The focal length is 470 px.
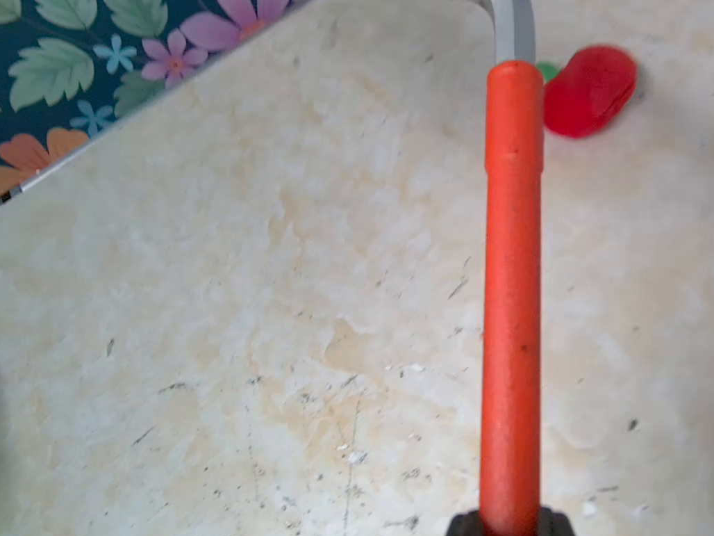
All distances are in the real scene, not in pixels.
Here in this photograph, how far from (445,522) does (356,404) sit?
0.264ft

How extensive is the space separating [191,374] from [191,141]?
0.665ft

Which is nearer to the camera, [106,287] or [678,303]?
[678,303]

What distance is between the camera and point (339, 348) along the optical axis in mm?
305

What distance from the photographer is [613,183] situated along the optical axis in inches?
10.97

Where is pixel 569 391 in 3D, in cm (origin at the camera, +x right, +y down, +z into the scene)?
(11.6, 6.3, 23.6)

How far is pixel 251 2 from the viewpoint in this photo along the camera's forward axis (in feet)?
1.779

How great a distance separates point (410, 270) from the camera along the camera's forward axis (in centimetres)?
31.0

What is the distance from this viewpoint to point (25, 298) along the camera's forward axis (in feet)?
1.424

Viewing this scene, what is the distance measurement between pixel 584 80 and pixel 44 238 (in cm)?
43.7

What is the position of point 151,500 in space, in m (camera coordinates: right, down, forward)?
(-0.110, 0.124, 0.310)

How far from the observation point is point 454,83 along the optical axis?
37.4cm

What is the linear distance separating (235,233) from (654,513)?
323 mm

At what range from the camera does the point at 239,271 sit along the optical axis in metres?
0.366

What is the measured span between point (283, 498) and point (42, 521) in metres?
0.149

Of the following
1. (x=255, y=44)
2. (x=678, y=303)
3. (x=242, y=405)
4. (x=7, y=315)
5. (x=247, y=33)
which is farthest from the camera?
(x=247, y=33)

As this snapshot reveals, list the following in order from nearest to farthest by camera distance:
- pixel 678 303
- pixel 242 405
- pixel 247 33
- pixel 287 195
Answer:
pixel 678 303 → pixel 242 405 → pixel 287 195 → pixel 247 33

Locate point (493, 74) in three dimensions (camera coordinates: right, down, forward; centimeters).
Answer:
(2.9, -3.8, 9.5)

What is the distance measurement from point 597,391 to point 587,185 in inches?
5.11

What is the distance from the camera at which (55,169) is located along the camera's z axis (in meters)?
0.506

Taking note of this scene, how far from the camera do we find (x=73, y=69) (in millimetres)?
513

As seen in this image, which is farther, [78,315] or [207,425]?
[78,315]

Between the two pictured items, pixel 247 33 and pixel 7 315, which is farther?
pixel 247 33
